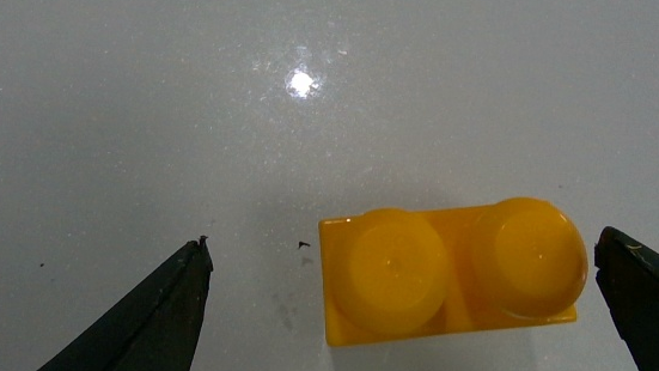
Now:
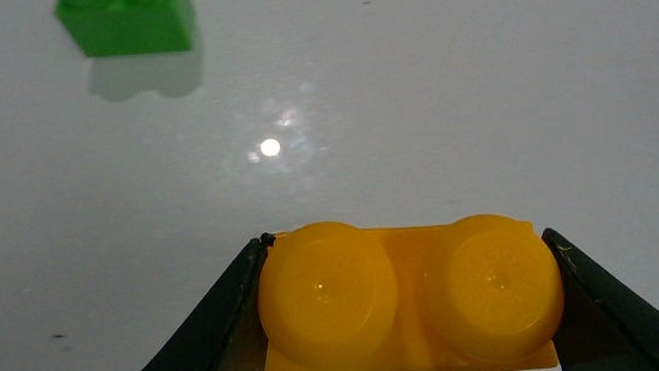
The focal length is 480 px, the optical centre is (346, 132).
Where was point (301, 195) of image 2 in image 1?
[572, 89]
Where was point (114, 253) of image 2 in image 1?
[344, 148]
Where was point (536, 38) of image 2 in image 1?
out of view
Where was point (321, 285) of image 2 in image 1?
moved
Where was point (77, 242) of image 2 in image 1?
[293, 132]
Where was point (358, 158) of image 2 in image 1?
[635, 47]
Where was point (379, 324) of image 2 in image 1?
moved
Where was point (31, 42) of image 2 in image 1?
out of view
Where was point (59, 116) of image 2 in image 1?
out of view
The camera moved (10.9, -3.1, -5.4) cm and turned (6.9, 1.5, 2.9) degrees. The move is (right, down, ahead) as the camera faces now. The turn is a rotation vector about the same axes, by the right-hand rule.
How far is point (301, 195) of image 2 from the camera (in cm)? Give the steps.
In image 1: (572, 89)
Lens distortion: small
Without the rotation = (572, 89) rotated by (-6.9, -1.5, -2.9) degrees = (555, 136)
Disparity in x = 555 − 301 = 254 px
Pixels from centre = 555 − 346 = 209 px
Depth = (focal length × move right − pixels from centre × move ahead) ÷ disparity = (480 × 10.9 − 209 × (-5.4)) ÷ 254 = (5232 − (-1128.6)) ÷ 254 = 6360.6 ÷ 254 = 25.0 cm
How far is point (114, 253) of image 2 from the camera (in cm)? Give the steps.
In image 1: (344, 148)
Lens distortion: small
Without the rotation = (344, 148) rotated by (-6.9, -1.5, -2.9) degrees = (334, 207)
Disparity in x = 334 − 114 = 220 px
Pixels from centre = 334 − 346 = -12 px
Depth = (focal length × move right − pixels from centre × move ahead) ÷ disparity = (480 × 10.9 − (-12) × (-5.4)) ÷ 220 = (5232 − 64.8) ÷ 220 = 5167.2 ÷ 220 = 23.5 cm
